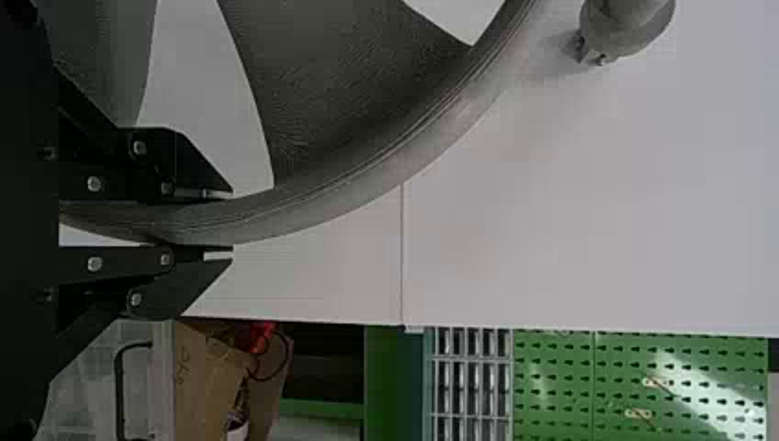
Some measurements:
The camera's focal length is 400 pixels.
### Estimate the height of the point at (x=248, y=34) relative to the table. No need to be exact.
around 0.29 m

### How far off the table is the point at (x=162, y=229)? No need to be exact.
around 0.31 m

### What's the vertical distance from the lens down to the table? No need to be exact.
around 0.42 m

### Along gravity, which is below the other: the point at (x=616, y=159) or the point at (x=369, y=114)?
the point at (x=616, y=159)

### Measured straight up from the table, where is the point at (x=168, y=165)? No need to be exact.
around 0.31 m

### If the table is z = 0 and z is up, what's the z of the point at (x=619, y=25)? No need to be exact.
around 0.08 m

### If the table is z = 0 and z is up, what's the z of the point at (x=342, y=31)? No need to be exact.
around 0.29 m

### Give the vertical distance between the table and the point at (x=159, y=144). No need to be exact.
around 0.31 m

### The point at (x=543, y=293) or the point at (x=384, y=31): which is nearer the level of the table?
the point at (x=543, y=293)

